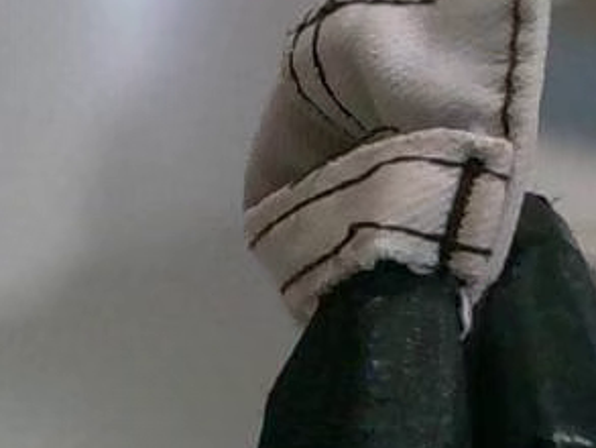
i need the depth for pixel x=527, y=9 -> 78mm, roughly.
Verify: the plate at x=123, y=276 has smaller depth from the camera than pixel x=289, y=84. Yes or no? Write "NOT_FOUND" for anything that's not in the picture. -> NOT_FOUND
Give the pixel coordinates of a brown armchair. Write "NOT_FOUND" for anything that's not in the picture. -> NOT_FOUND
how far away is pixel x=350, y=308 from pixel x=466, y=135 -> I'd say 18mm.
